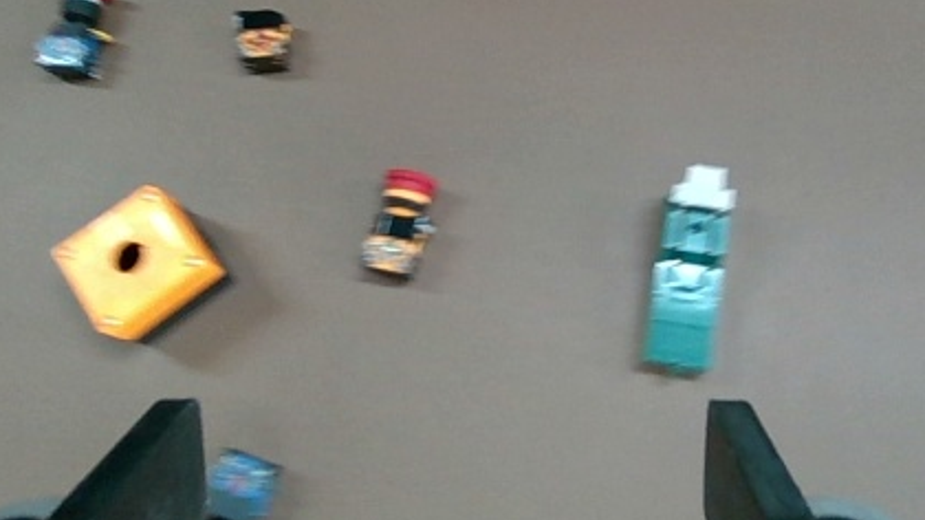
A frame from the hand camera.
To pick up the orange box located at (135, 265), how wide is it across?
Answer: 8.6 cm
